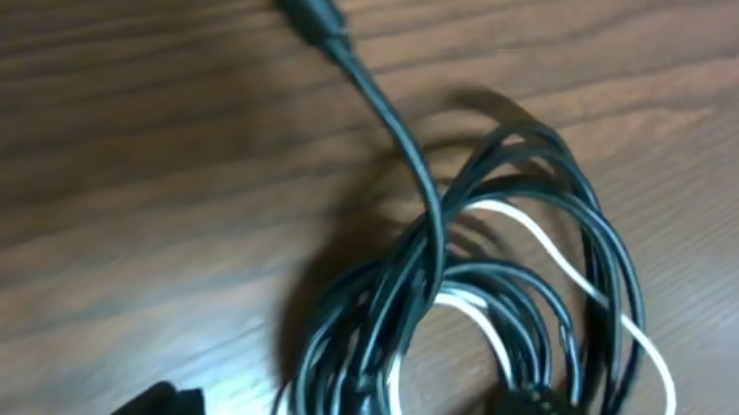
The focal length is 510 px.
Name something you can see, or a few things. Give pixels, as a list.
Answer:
- black cable [535, 186]

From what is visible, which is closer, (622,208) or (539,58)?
(539,58)

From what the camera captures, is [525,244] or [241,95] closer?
[241,95]

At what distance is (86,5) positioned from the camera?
0.446 feet

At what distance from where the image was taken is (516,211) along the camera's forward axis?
0.19 meters

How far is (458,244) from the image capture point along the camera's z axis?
0.608 ft

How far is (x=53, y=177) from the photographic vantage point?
133mm

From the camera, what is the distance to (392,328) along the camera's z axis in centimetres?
15.0

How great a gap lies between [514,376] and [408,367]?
4.4 centimetres

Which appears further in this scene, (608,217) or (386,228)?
(608,217)

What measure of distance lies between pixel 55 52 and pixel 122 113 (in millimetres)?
22

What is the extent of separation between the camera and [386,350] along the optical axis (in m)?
0.15

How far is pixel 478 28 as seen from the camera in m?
0.19

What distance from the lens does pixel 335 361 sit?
152 millimetres

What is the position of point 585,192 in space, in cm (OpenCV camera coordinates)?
(8.1, -0.5, 19.4)

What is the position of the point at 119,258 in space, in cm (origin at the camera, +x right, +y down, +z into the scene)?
(-7.1, 1.4, 14.0)

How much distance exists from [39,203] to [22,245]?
0.01 metres

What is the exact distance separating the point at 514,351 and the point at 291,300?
0.287 ft
